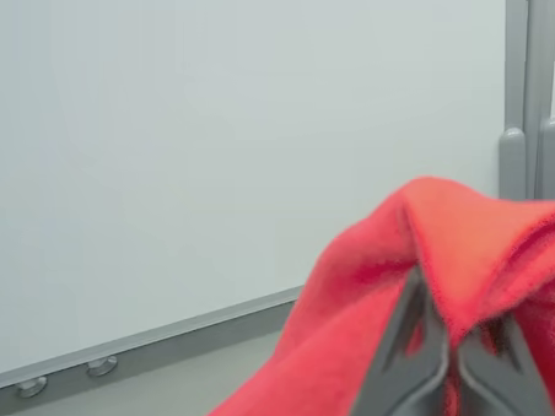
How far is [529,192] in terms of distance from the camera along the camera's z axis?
2.701ft

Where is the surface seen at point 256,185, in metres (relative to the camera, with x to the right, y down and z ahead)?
(-0.022, -0.026, 0.747)

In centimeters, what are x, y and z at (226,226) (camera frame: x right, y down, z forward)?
(-5.7, 2.3, 76.1)

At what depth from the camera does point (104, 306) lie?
2.549 feet

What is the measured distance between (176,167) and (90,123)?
3.72 inches

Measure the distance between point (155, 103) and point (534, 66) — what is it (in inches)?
18.38

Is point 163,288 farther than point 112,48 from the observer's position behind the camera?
Yes

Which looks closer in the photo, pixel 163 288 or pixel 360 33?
pixel 360 33

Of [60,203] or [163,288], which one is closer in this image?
[60,203]

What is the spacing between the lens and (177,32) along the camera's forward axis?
65.6cm

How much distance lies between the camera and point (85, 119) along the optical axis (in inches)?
26.66

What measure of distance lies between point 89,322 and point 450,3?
571 mm

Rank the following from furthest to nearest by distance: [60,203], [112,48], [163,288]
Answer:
[163,288], [60,203], [112,48]

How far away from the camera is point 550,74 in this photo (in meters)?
0.756

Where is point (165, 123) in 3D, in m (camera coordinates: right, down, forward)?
(-0.114, -0.089, 0.694)

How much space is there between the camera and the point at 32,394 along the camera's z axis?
855 millimetres

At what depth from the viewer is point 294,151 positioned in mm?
737

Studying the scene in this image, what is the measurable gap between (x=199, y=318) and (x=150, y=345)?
0.125 metres

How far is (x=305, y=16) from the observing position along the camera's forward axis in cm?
67.2

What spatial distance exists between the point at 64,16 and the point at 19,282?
0.296 m

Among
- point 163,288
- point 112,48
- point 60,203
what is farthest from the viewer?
point 163,288

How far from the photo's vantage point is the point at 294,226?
0.781 meters

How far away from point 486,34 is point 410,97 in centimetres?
12.2
